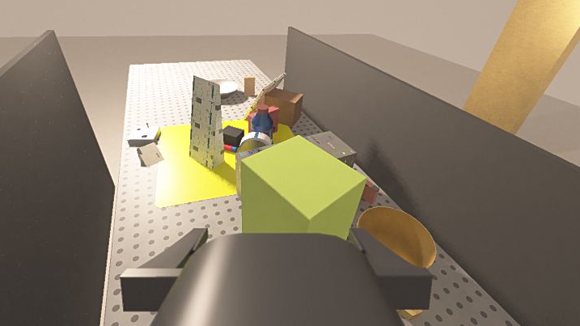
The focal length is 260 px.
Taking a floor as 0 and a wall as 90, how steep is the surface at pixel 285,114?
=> 90 deg.
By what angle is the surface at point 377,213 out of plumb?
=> 2 deg.
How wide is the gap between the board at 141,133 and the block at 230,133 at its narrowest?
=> 17 cm.
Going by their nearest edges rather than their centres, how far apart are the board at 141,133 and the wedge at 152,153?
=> 4 cm.
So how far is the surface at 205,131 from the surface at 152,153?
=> 15 cm.
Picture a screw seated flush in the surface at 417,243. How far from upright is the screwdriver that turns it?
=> 87 deg.
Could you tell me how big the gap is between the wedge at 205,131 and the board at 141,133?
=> 12 cm.
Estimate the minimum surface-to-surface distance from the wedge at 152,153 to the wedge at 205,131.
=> 6 cm.
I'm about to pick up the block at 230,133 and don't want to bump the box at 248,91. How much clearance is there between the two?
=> 29 cm.
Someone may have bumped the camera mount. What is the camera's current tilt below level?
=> 38 deg.
